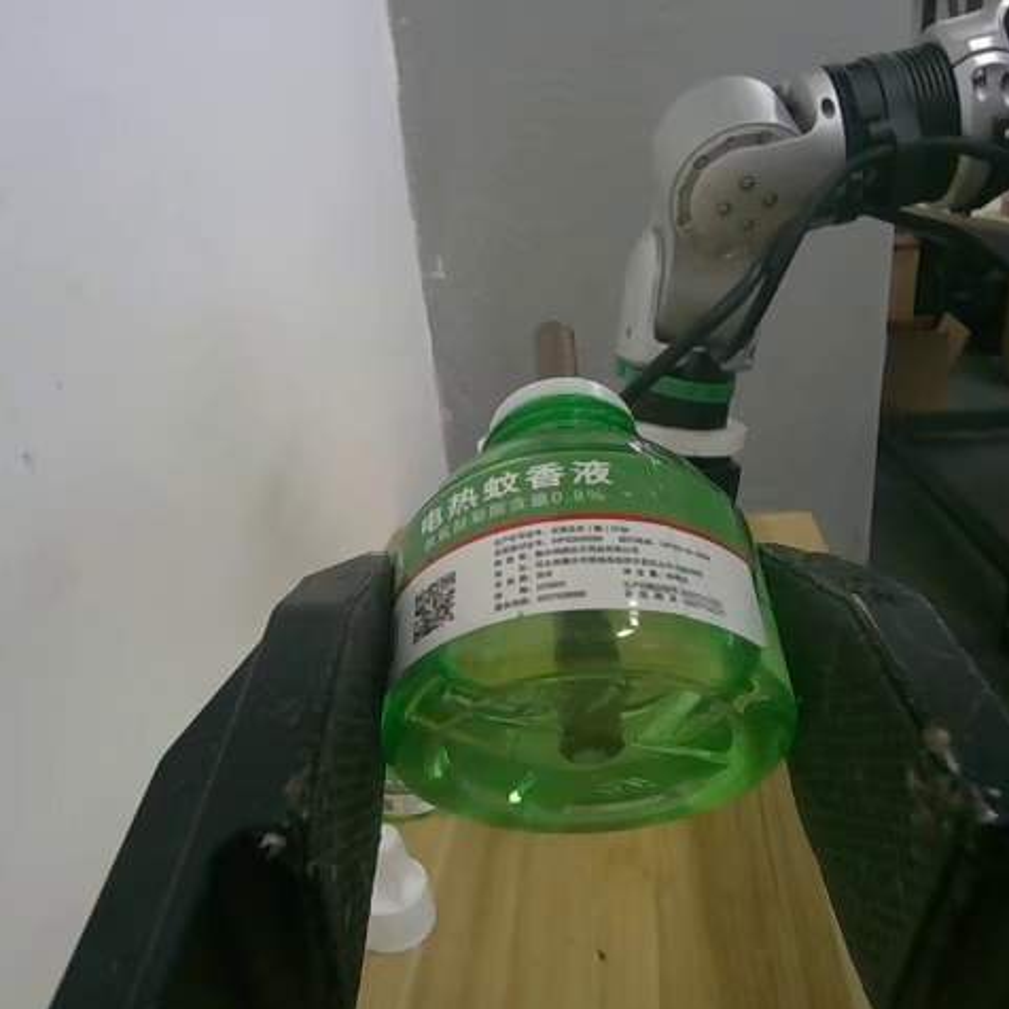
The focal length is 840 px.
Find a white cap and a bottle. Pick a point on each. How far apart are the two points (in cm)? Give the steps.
White cap: pixel (556, 386), depth ≈ 11.1 cm
Bottle: pixel (588, 679), depth ≈ 7.2 cm
Offset across the image ≈ 3.1 cm
Depth offset = 11.1 - 7.2 = 3.9 cm
Total distance = √(offset across the image² + depth offset²) = √(3.1² + 3.9²) = 5.0 cm
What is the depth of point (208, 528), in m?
0.347
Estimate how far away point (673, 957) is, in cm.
27.5
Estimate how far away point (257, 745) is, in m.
0.063
